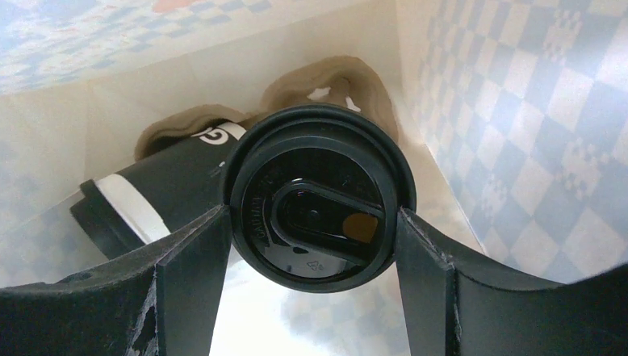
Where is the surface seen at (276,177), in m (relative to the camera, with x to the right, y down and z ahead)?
(-0.015, 0.000, 0.147)

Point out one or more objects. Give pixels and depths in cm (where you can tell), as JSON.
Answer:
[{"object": "paper bag", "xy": [545, 100]}, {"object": "takeout coffee", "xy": [319, 197], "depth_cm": 14.9}]

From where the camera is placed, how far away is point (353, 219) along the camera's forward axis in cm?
15.0

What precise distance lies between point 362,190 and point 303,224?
0.029 m

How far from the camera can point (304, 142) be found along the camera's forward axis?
0.140m

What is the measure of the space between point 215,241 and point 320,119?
0.068 m

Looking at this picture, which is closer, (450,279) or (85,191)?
(450,279)

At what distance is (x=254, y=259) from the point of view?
15.2 centimetres

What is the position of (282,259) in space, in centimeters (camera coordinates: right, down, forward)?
(-1.3, 3.5, 15.4)

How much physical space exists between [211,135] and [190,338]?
0.665ft

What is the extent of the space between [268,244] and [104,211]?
12.0 cm

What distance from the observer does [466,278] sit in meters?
0.072

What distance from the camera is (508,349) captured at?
51 millimetres

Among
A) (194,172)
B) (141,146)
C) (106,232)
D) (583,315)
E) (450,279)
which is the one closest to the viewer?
(583,315)

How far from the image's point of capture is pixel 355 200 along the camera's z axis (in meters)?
0.144

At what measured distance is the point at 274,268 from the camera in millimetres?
154

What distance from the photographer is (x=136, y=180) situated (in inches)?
8.93

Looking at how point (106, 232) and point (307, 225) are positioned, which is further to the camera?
point (106, 232)
